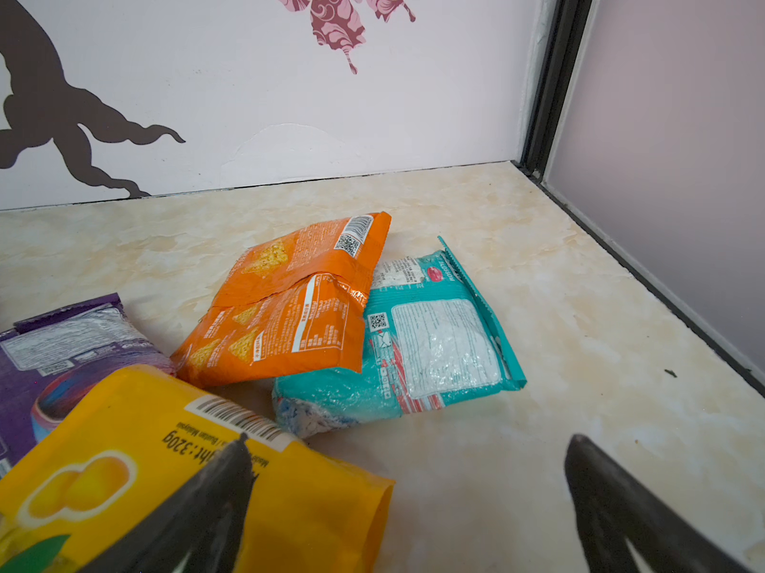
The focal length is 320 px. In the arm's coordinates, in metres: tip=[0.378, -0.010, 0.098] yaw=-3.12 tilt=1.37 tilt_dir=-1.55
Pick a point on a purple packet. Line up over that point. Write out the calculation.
Purple packet: at (29, 371)
Spot straight below the gripper: (406, 548)
Gap right in the picture ≈ -0.201 m
Gap up in the picture ≈ 0.064 m
Picture right, in the arm's axes = (cos(yaw), sin(yaw)) = (cos(-3.12), sin(-3.12)) = (-1.000, -0.022)
Picture up, in the arm's axes = (-sin(yaw), cos(yaw)) = (0.022, -1.000)
Move = gap right × picture right + gap up × picture up = -0.201 × (-1.000, -0.022) + 0.064 × (0.022, -1.000) = (0.202, -0.060) m
New position = tip + move = (0.378, -0.010) + (0.202, -0.060) = (0.580, -0.070) m
Length of the move = √(0.202² + (-0.060)²) = 0.211 m
Already lined up (within 0.02 m)? 0.211 ≥ 0.02, so no
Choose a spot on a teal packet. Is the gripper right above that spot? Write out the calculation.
Teal packet: at (437, 351)
Spot straight below the gripper: (406, 548)
Gap right in the picture ≈ 0.020 m
Gap up in the picture ≈ 0.081 m
Picture right, in the arm's axes = (cos(yaw), sin(yaw)) = (cos(-3.12), sin(-3.12)) = (-1.000, -0.022)
Picture up, in the arm's axes = (-sin(yaw), cos(yaw)) = (0.022, -1.000)
Move = gap right × picture right + gap up × picture up = 0.020 × (-1.000, -0.022) + 0.081 × (0.022, -1.000) = (-0.018, -0.081) m
New position = tip + move = (0.378, -0.010) + (-0.018, -0.081) = (0.360, -0.091) m
Length of the move = √((-0.018)² + (-0.081)²) = 0.083 m
Lined up (within 0.02 m)? 0.083 ≥ 0.02, so no
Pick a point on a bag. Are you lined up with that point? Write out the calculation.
Bag: at (281, 323)
Spot straight below the gripper: (406, 548)
Gap right in the picture ≈ -0.069 m
Gap up in the picture ≈ 0.085 m
Picture right, in the arm's axes = (cos(yaw), sin(yaw)) = (cos(-3.12), sin(-3.12)) = (-1.000, -0.022)
Picture up, in the arm's axes = (-sin(yaw), cos(yaw)) = (0.022, -1.000)
Move = gap right × picture right + gap up × picture up = -0.069 × (-1.000, -0.022) + 0.085 × (0.022, -1.000) = (0.071, -0.083) m
New position = tip + move = (0.378, -0.010) + (0.071, -0.083) = (0.449, -0.093) m
Length of the move = √(0.071² + (-0.083)²) = 0.109 m
Lined up (within 0.02 m)? 0.109 ≥ 0.02, so no
